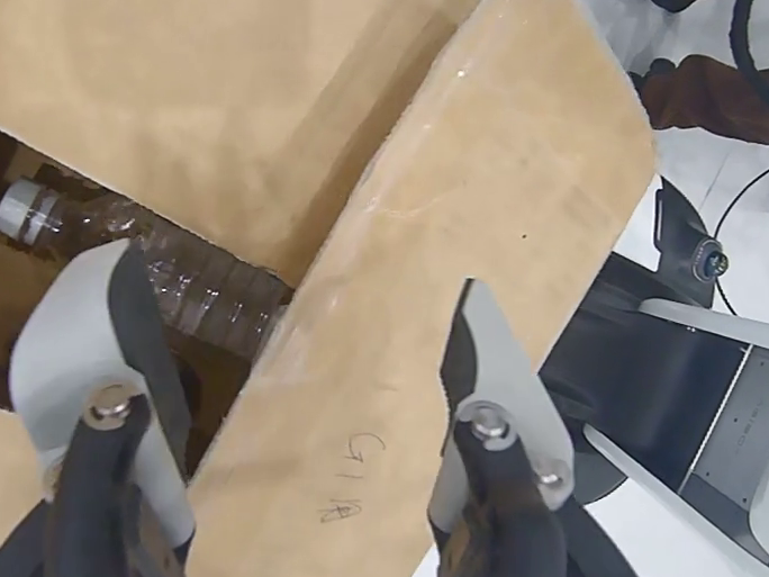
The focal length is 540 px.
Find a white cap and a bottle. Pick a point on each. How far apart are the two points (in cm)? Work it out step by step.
White cap: at (25, 205), depth ≈ 25.1 cm
Bottle: at (220, 299), depth ≈ 29.7 cm
Gap across the image ≈ 9.7 cm
Depth gap = 29.7 - 25.1 = 4.6 cm
Straight-line distance = √(gap across the image² + depth gap²) = √(9.7² + 4.6²) = 10.7 cm
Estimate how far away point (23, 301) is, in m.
0.29
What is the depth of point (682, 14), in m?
1.09
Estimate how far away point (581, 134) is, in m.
0.18
